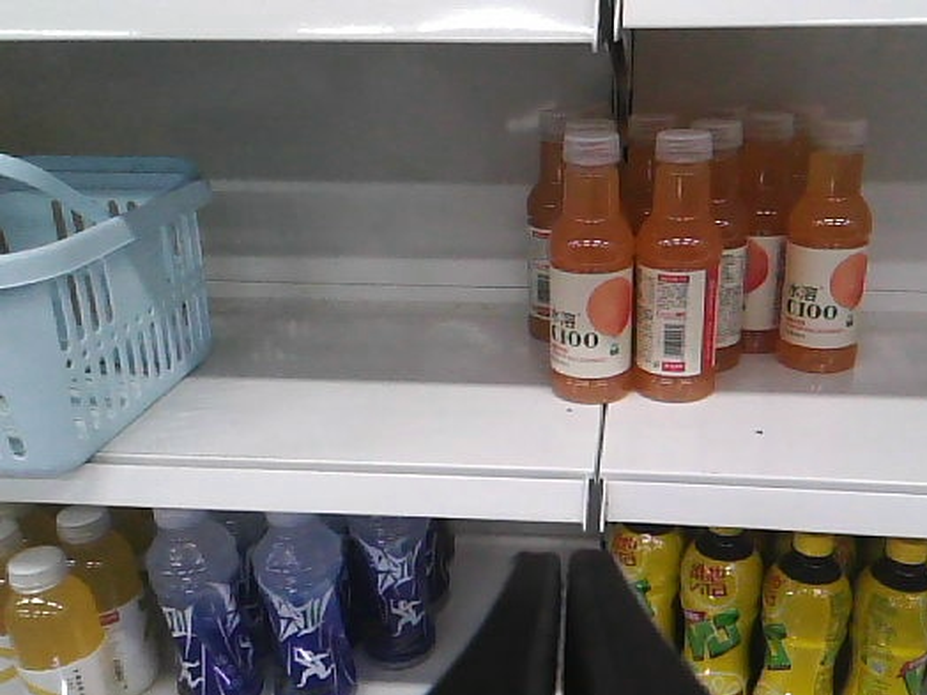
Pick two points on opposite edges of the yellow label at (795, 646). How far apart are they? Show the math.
Real size ≈ 5.2 cm
Edges: (767, 642), (835, 653)
Size in the image = sqrt((835 - 767)^2 + (653 - 642)^2) = 69 px
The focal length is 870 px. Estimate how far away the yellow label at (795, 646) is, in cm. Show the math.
Distance from the camera = focal length * real size / size in the image = 870 * 5.2 / 69 = 65.6 cm
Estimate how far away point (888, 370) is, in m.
0.719
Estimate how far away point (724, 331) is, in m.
0.700
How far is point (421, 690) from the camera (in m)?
0.809
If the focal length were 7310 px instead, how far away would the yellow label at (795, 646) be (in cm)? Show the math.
Distance from the camera = focal length * real size / size in the image = 7310 * 5.2 / 69 = 550.9 cm
